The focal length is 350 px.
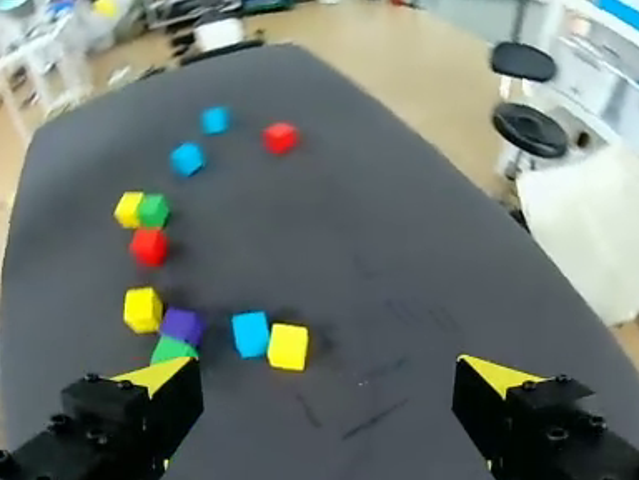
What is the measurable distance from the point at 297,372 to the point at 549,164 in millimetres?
1302

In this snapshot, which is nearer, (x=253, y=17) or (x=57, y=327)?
(x=57, y=327)

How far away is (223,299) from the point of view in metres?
0.348

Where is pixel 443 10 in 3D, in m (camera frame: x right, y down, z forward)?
(1.376, -2.622, 3.212)

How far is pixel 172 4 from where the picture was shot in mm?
2713

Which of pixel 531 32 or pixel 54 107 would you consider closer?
pixel 54 107

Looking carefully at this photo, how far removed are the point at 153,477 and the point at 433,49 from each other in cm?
335.4

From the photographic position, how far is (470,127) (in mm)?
1918

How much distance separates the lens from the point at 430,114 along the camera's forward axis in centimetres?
198.4

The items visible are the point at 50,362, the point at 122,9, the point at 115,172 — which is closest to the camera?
the point at 50,362

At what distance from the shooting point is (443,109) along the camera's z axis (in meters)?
2.036

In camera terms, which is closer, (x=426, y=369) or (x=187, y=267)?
(x=426, y=369)

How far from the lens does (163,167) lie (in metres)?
0.478

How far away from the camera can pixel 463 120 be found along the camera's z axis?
77.26 inches

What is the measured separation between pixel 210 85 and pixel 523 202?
919mm

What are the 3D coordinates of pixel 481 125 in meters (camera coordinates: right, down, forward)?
(1.004, -0.715, 1.948)

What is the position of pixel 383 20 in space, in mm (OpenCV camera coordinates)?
(654, -2346, 3196)

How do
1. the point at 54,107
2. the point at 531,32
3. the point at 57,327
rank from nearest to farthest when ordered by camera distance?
1. the point at 57,327
2. the point at 54,107
3. the point at 531,32

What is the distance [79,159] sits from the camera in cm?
50.2

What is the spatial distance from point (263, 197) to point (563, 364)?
407 mm

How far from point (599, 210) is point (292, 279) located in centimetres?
110.2

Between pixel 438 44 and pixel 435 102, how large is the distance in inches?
49.74

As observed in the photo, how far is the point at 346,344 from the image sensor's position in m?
0.321
